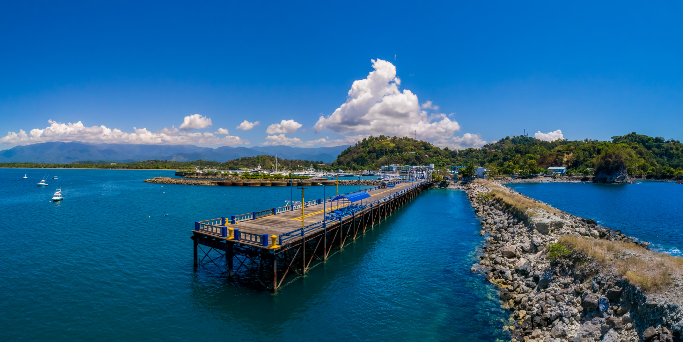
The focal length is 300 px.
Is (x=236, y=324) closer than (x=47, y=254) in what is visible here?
Yes

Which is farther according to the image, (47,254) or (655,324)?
(47,254)

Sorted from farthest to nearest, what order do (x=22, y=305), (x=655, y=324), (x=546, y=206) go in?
(x=546, y=206) → (x=22, y=305) → (x=655, y=324)

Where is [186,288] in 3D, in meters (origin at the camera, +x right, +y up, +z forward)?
(-11.59, -8.81, 22.42)

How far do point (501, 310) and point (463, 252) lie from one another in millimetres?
13047

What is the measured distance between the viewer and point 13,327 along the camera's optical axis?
1720 centimetres

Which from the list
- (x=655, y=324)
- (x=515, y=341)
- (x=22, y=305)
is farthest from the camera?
(x=22, y=305)

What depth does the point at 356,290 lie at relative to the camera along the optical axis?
907 inches

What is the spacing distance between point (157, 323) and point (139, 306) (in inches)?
118

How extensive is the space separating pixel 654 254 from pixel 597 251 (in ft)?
11.9

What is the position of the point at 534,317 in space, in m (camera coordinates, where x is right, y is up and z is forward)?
(10.96, -8.32, 17.13)

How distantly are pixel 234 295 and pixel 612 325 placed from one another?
21541 mm

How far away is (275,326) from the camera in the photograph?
58.1 feet

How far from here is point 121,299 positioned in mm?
20681

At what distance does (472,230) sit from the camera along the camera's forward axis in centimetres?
4336

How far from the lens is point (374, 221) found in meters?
47.2

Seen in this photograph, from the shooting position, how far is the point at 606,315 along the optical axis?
586 inches

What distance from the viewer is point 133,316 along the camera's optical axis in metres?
18.6

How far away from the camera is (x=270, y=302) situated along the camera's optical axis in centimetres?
2036

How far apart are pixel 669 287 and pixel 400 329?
12914 mm

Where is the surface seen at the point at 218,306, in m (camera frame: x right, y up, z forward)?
(-8.15, -9.02, 19.85)

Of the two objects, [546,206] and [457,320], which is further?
[546,206]

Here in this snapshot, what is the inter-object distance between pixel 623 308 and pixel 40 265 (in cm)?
4211
